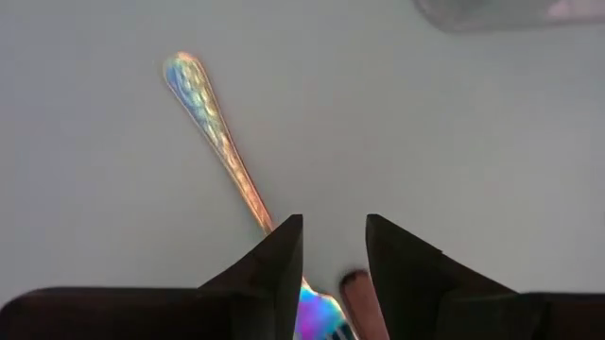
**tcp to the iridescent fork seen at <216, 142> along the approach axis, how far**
5.3 cm

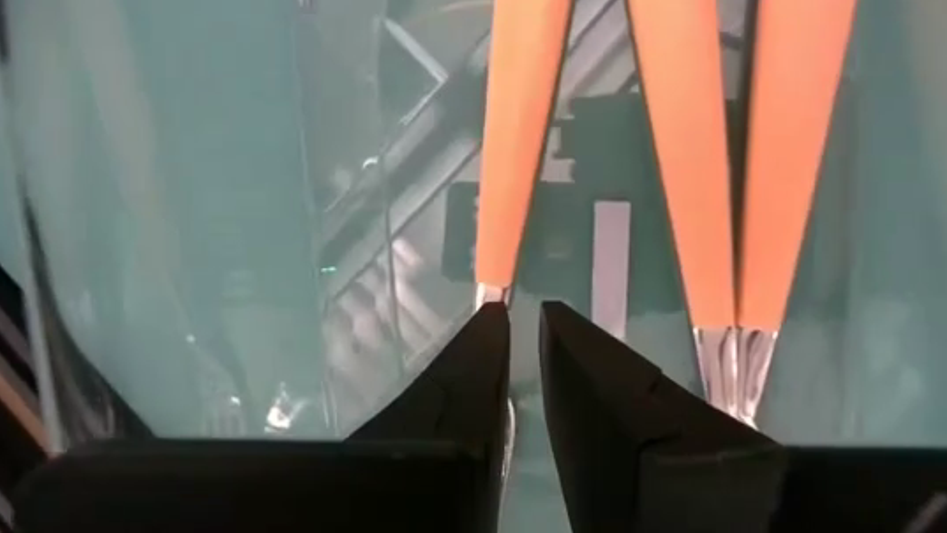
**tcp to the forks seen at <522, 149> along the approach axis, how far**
4.8 cm

